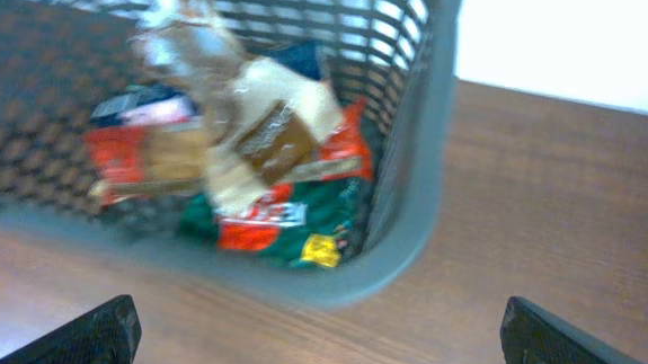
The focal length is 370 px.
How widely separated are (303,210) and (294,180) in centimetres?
3.6

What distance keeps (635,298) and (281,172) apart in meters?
0.438

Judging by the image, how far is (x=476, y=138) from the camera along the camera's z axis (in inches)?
20.76

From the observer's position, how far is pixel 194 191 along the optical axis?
0.451 metres

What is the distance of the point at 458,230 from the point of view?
0.476 metres

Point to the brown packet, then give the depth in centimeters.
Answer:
(268, 136), 41.2 centimeters

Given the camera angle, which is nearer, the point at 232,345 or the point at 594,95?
the point at 232,345

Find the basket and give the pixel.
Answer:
(415,204)

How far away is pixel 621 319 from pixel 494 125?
0.282 meters

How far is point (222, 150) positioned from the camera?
0.412 metres

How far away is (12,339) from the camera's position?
46.7 centimetres

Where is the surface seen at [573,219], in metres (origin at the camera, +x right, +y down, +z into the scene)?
(0.320, 0.048, 0.469)

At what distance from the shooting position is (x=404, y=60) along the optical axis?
1.213ft

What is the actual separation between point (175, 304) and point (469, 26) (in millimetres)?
525

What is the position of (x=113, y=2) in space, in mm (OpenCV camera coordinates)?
(-266, -226, 453)

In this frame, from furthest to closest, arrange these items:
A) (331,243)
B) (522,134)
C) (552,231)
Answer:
(522,134), (552,231), (331,243)

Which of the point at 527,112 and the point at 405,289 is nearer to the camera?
the point at 405,289

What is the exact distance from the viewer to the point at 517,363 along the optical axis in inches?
3.44

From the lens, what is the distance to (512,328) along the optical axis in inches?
3.55
